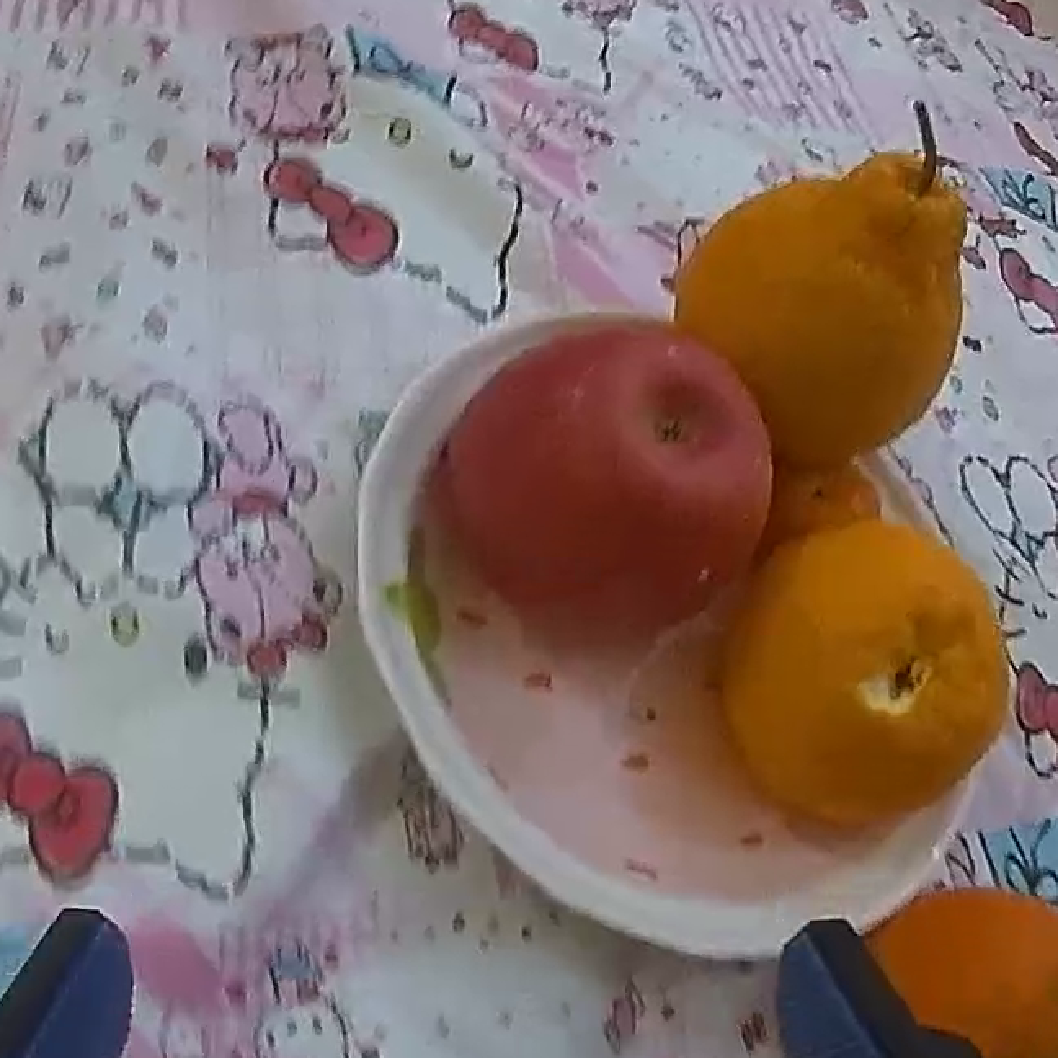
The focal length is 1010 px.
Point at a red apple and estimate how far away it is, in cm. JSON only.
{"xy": [603, 482], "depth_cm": 22.9}
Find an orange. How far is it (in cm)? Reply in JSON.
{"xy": [866, 652], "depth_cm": 23.0}
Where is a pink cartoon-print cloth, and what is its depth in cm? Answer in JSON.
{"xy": [302, 40], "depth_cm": 33.6}
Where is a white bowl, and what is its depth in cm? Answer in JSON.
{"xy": [593, 769], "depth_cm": 26.8}
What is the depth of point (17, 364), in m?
0.26
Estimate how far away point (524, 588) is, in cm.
25.2
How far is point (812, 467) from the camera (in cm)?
28.0
